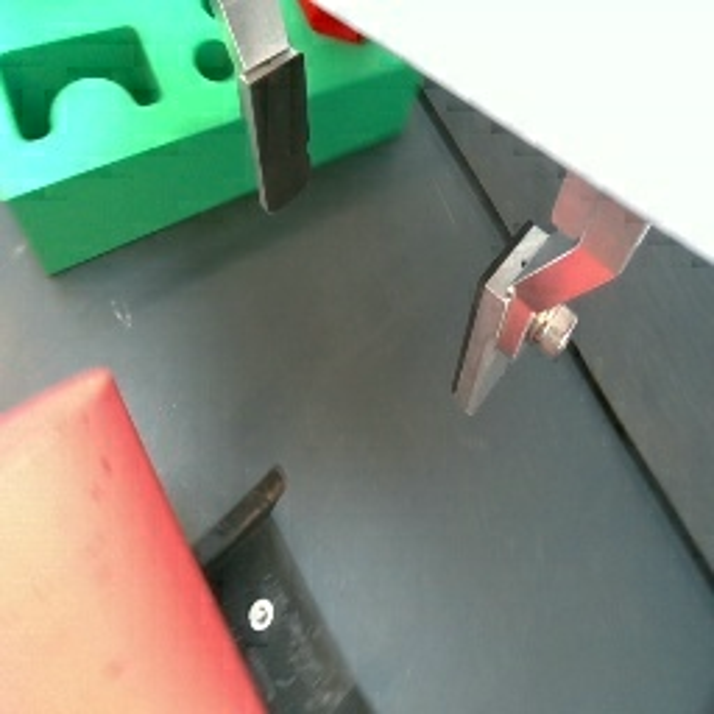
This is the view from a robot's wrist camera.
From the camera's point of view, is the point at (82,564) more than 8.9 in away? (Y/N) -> N.
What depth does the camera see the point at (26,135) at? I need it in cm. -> Around 21.9 cm.
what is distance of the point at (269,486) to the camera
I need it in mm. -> Around 148 mm.
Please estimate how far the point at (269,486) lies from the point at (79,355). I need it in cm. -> Around 12.7 cm.
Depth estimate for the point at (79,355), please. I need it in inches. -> Around 8.3 in.
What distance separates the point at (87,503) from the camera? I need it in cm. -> Around 9.8 cm.
